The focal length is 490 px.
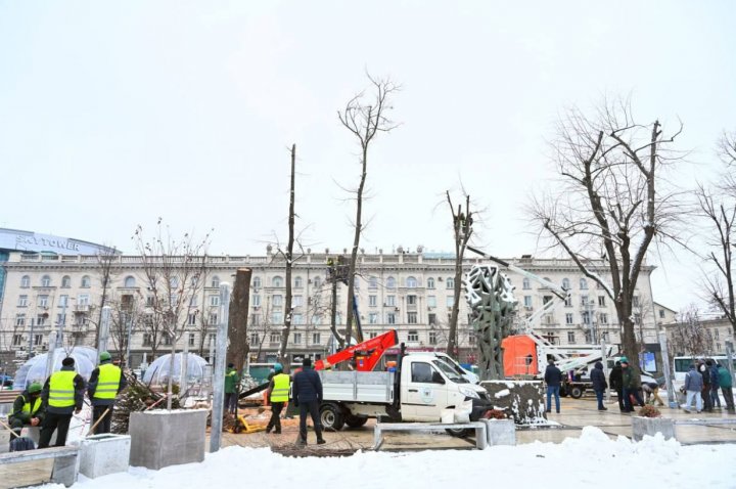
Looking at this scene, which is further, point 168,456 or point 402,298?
point 402,298

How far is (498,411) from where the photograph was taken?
9.60 metres

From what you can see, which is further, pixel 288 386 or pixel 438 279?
pixel 438 279

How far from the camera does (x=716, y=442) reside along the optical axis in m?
9.59

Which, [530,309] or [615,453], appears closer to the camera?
[615,453]

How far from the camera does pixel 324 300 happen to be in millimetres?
67875

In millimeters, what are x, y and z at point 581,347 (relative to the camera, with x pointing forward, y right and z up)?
(26203, 11301, -5447)

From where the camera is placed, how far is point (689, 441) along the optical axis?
32.0 ft

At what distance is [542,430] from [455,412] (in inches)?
121

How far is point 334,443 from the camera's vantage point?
34.0 feet

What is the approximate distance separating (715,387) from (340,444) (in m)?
14.3

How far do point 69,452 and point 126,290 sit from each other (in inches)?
2584

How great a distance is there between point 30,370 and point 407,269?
53999mm

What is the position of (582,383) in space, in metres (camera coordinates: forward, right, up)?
(27.20, 11.79, -7.62)

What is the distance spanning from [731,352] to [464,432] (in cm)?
1371

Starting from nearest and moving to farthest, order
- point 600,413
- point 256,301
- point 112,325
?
point 600,413 → point 112,325 → point 256,301

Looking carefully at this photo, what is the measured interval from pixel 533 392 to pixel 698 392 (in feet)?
24.6

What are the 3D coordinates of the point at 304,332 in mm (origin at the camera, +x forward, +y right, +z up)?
(67000, -8662, -11988)

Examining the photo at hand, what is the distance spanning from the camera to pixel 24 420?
9469 millimetres

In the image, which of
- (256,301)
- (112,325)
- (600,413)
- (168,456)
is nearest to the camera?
(168,456)

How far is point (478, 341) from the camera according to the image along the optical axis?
15.2 m

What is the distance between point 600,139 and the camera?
2077 cm

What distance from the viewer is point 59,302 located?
67750 millimetres
